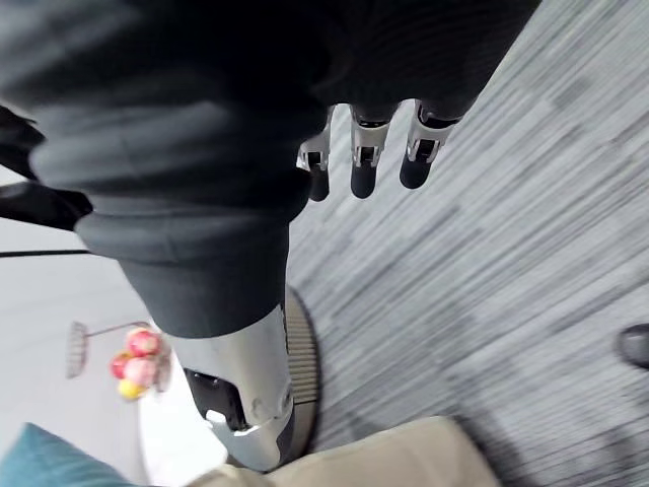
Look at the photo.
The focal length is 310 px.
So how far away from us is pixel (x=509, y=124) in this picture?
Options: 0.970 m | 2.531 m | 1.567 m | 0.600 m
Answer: 0.600 m
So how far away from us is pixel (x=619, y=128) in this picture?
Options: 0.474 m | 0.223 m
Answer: 0.474 m
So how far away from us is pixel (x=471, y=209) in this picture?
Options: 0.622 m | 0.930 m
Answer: 0.622 m
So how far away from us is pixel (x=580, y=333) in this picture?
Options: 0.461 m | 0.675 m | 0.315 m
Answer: 0.461 m
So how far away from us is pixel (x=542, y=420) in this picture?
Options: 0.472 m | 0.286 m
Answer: 0.472 m
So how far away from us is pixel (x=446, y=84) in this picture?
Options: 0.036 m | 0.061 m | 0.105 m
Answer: 0.061 m
